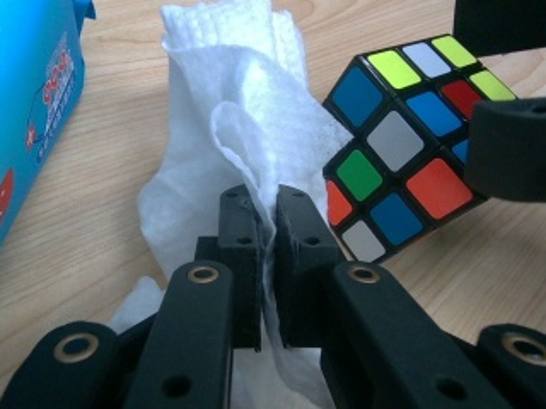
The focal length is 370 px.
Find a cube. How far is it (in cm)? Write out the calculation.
Location: (400, 145)
Opposite edges: (360, 56), (455, 217)
Size in the image = sqrt((455 - 360)**2 + (217 - 56)**2) = 187 px
True size ~ 5.5 cm
Depth = focal length * true size / size in the image = 370 * 5.5 / 187 = 10.9 cm
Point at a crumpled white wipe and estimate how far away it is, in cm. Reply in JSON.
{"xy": [249, 111], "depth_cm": 8.7}
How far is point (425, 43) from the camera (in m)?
0.13
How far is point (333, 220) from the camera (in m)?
0.14
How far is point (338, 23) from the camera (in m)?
0.23
